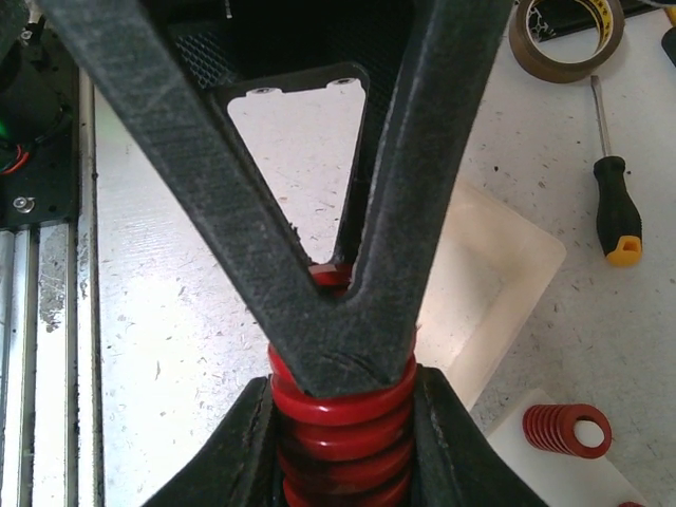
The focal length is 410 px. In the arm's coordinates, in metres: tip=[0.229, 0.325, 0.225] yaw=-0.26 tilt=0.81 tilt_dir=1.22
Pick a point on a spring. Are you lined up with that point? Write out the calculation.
Spring: pixel (345, 448)
Spot straight below the gripper: (339, 393)
Error right in the image: about 0.000 m
Error up in the image: about -0.009 m
Image right, in the arm's axes = (cos(yaw), sin(yaw)) = (cos(-0.26), sin(-0.26)) = (0.966, -0.257)
Image up, in the arm's axes = (-sin(yaw), cos(yaw)) = (0.257, 0.966)
Move = error right * image right + error up * image up = 0.000 * (0.966, -0.257) + (-0.009) * (0.257, 0.966) = (-0.002, -0.009) m
New position = tip + move = (0.229, 0.325) + (-0.002, -0.009) = (0.227, 0.316) m
Distance to move = sqrt((-0.002)^2 + (-0.009)^2) = 0.009 m
Lined up (within 0.02 m)? 0.009 < 0.02, so yes
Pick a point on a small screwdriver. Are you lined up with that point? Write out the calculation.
Small screwdriver: pixel (618, 219)
Spot straight below the gripper: (339, 393)
Error right in the image: about 0.238 m
Error up in the image: about 0.132 m
Image right, in the arm's axes = (cos(yaw), sin(yaw)) = (cos(-0.26), sin(-0.26)) = (0.966, -0.257)
Image up, in the arm's axes = (-sin(yaw), cos(yaw)) = (0.257, 0.966)
Move = error right * image right + error up * image up = 0.238 * (0.966, -0.257) + 0.132 * (0.257, 0.966) = (0.264, 0.066) m
New position = tip + move = (0.229, 0.325) + (0.264, 0.066) = (0.493, 0.391) m
Distance to move = sqrt(0.264^2 + 0.066^2) = 0.272 m
Lined up (within 0.02 m)? 0.272 >= 0.02, so no
